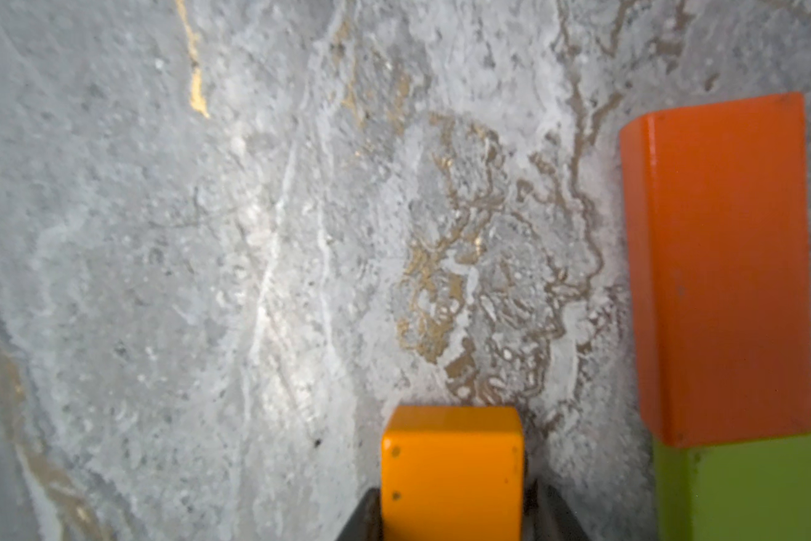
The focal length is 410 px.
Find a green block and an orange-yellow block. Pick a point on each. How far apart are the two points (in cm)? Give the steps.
Green block: at (747, 496), depth ~ 8.0 cm
Orange-yellow block: at (452, 450), depth ~ 7.9 cm
Gap across the image ~ 5.8 cm
Depth gap = 8.0 - 7.9 = 0.1 cm
Total distance = sqrt(gap across the image**2 + depth gap**2) = sqrt(5.8**2 + 0.1**2) = 5.8 cm
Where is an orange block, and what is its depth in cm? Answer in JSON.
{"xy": [714, 163], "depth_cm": 7.4}
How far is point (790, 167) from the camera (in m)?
0.074
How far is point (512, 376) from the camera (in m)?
0.093
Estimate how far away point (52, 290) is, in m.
0.090
